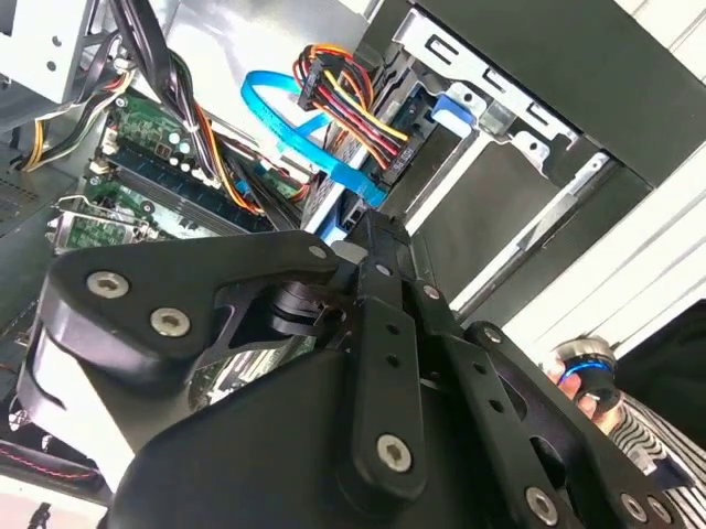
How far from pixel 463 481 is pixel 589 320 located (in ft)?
1.409

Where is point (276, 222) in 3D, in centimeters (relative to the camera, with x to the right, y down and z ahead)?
(-5.0, -2.6, 29.1)

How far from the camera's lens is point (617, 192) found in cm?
17.8

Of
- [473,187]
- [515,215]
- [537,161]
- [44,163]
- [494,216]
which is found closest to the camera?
[537,161]

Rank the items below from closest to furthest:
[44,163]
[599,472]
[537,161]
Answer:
[599,472] < [537,161] < [44,163]

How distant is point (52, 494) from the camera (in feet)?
1.029

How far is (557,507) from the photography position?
0.068 metres

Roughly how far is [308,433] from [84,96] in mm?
263

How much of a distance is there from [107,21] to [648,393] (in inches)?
31.70

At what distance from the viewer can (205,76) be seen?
0.323m

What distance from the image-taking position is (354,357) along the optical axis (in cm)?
8.4

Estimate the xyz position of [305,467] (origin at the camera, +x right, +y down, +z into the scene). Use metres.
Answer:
(-0.007, 0.031, 0.065)

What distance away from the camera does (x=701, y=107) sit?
15.9 cm

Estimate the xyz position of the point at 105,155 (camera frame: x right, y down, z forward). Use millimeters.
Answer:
(-180, -77, 316)

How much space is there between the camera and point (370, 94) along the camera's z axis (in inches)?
9.09

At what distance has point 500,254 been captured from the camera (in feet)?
0.665

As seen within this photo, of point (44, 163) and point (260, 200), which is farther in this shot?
point (44, 163)

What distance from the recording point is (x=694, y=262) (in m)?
0.401

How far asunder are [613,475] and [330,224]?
0.153m

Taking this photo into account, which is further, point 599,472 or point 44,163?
point 44,163

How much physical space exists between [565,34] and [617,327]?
15.25 inches

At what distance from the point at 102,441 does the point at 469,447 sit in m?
0.063
